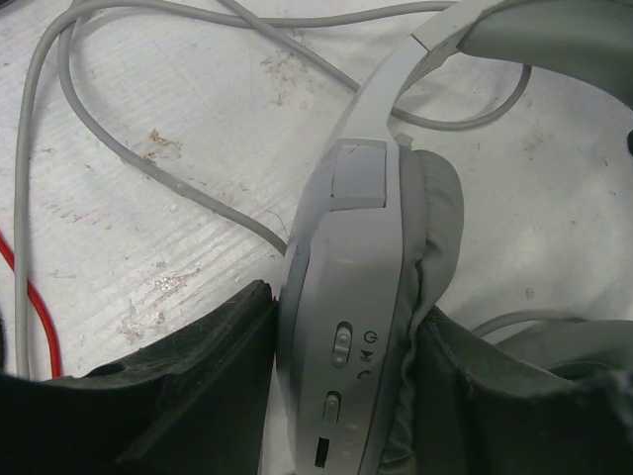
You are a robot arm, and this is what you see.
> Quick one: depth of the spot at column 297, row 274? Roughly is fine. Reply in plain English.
12cm, roughly.
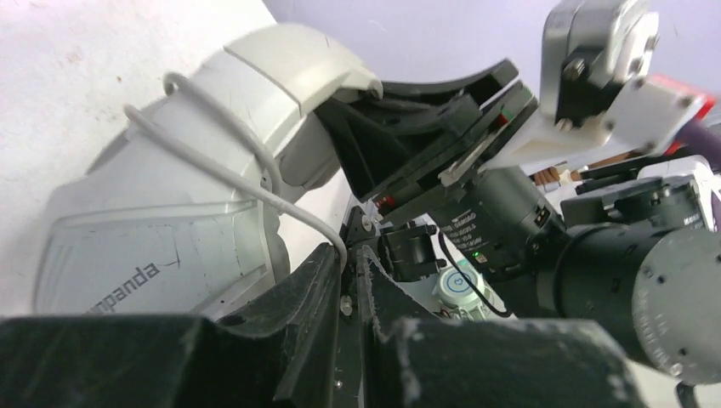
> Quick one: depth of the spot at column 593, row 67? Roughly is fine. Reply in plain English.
12cm, roughly.
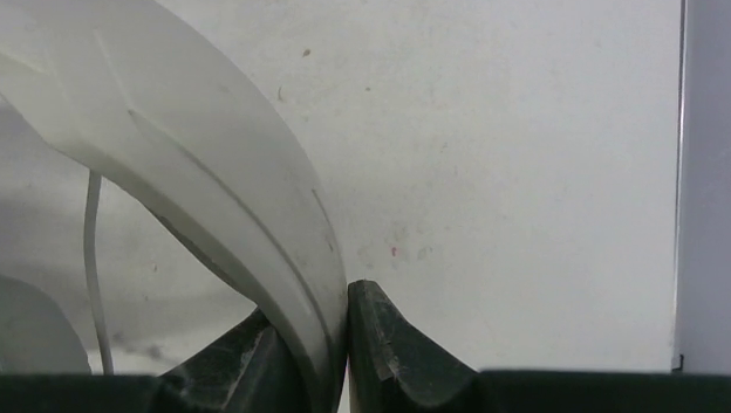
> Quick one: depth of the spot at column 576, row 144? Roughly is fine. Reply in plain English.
38cm, roughly.
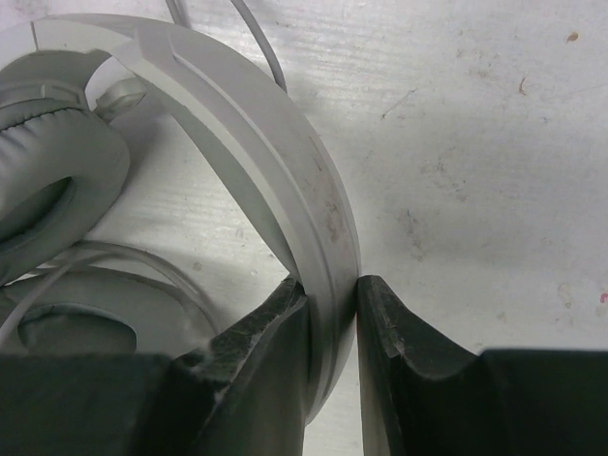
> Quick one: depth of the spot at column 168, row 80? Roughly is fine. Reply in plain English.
11cm, roughly.
